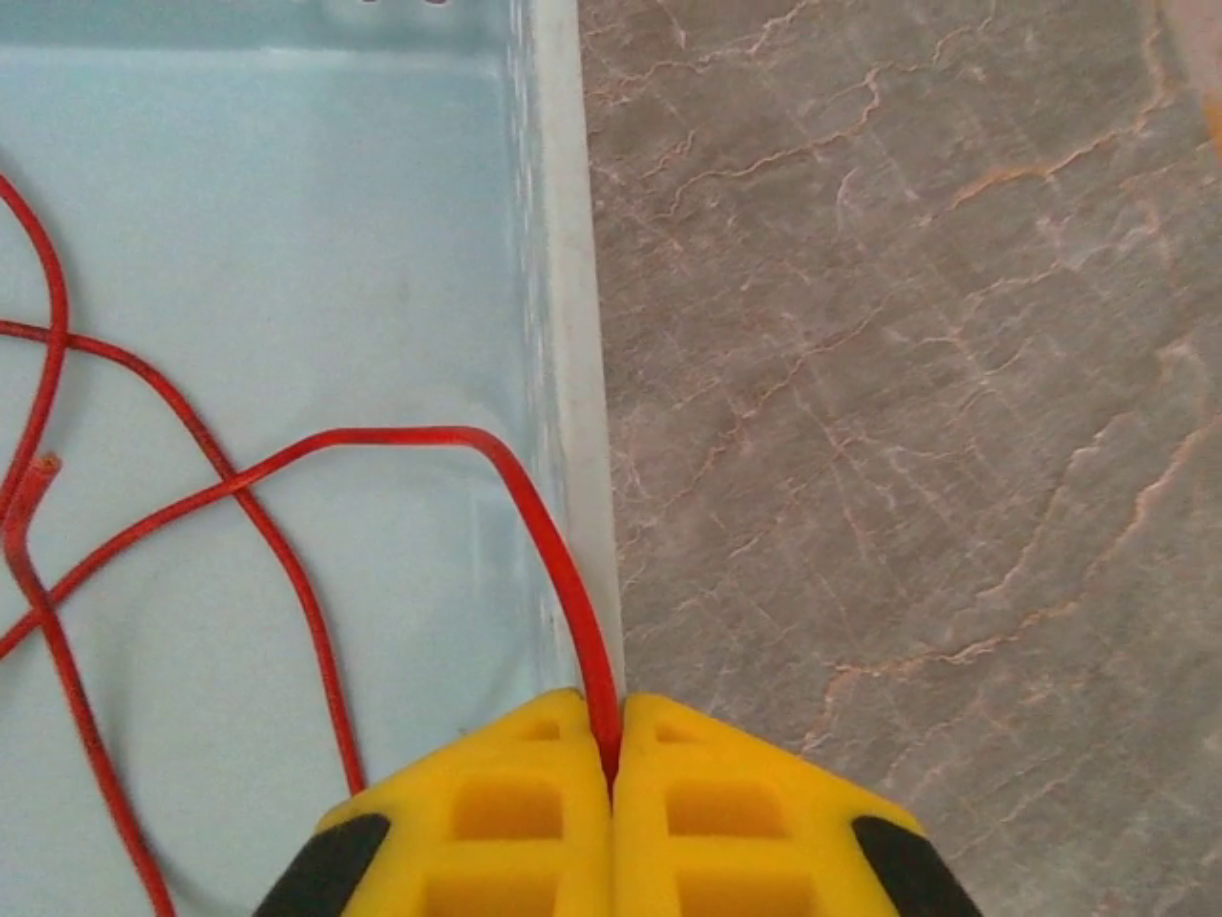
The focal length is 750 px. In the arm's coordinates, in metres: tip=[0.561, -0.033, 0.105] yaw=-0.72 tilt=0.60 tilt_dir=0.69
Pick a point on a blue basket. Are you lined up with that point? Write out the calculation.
Blue basket: at (560, 287)
Where the gripper would land if lowered vertically: (582, 653)
Offset right in the image ≈ -0.009 m
Offset up in the image ≈ 0.059 m
Image right, in the arm's axes = (cos(yaw), sin(yaw)) = (cos(-0.72), sin(-0.72)) = (0.752, -0.659)
Image up, in the arm's axes = (-sin(yaw), cos(yaw)) = (0.659, 0.752)
Move = offset right × image right + offset up × image up = -0.009 × (0.752, -0.659) + 0.059 × (0.659, 0.752) = (0.032, 0.050) m
New position = tip + move = (0.561, -0.033) + (0.032, 0.050) = (0.593, 0.017) m
Distance to move = √(0.032² + 0.050²) = 0.059 m
Lined up (within 0.02 m)? 0.059 ≥ 0.02, so no
